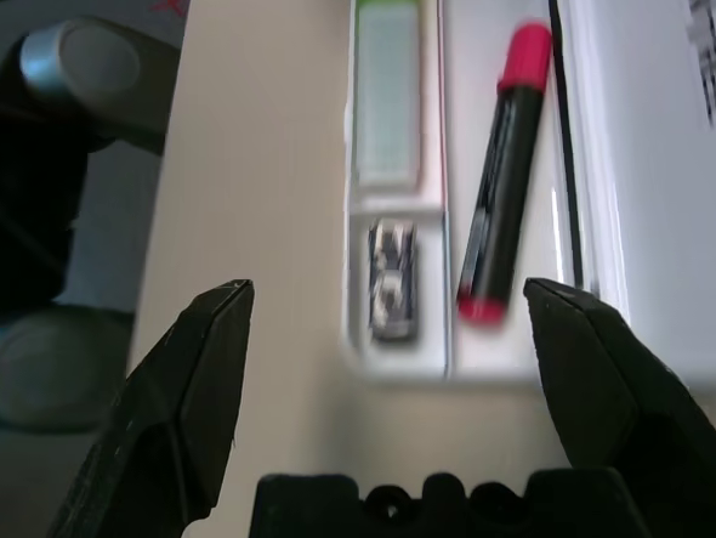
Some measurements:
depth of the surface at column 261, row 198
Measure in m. Estimated at 0.199 m.
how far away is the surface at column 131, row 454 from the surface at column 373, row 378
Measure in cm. My estimate is 11.4 cm.
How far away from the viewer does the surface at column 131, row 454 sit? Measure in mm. About 71 mm.
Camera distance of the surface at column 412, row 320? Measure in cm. It's roughly 17.2 cm from the lens.
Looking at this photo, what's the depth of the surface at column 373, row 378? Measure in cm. Roughly 17.7 cm from the viewpoint.
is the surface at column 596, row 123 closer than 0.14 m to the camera no
